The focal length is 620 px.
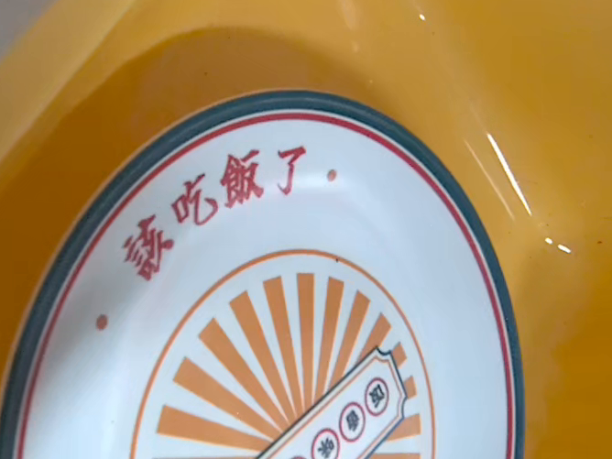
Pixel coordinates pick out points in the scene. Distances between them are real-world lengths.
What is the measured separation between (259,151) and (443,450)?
0.393 feet

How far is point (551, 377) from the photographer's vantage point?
0.904 feet

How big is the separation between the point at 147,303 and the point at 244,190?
3.9 cm

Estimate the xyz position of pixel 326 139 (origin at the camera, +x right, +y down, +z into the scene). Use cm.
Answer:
(0.5, -2.4, 18.1)

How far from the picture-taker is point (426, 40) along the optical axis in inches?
9.41

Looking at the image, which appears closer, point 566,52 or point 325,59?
point 325,59

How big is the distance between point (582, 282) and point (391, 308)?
0.124 metres

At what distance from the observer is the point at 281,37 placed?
198 mm

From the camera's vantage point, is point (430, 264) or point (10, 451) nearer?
point (10, 451)

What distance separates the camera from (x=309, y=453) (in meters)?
0.179

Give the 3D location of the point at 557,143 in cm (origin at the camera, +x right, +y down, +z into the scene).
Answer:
(9.8, -3.1, 26.1)

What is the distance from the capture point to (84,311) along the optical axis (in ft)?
0.428

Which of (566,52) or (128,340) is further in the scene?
(566,52)

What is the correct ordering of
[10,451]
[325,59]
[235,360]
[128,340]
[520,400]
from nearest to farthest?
[10,451], [128,340], [235,360], [325,59], [520,400]

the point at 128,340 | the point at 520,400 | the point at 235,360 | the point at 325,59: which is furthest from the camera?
the point at 520,400

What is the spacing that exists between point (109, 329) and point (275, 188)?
60mm

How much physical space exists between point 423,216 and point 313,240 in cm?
4.3

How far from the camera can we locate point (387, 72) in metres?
0.228

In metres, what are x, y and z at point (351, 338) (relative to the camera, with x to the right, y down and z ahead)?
(0.013, 0.032, 0.193)

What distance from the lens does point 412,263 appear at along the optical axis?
207mm

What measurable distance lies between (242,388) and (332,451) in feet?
0.126

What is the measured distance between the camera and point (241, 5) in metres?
0.188

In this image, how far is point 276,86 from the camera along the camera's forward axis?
0.643 ft
